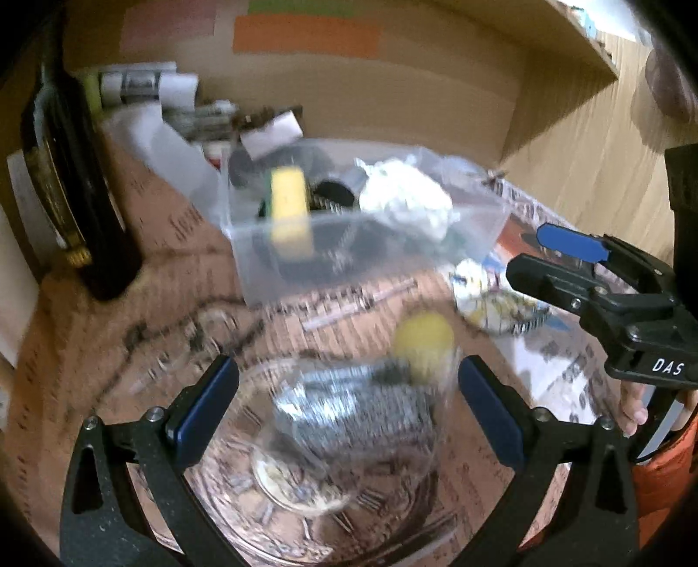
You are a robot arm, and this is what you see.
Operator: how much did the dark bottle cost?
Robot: i can't tell the bottle's price from a photo.
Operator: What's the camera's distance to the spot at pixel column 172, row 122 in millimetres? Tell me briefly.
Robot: The camera is 187 mm from the spot at pixel column 172, row 122.
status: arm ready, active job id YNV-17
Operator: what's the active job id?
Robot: YNV-17
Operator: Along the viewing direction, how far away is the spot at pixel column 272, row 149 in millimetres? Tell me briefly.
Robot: Depth: 266 mm.
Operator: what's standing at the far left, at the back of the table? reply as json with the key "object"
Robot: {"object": "dark bottle"}
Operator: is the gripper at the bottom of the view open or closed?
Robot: it's open
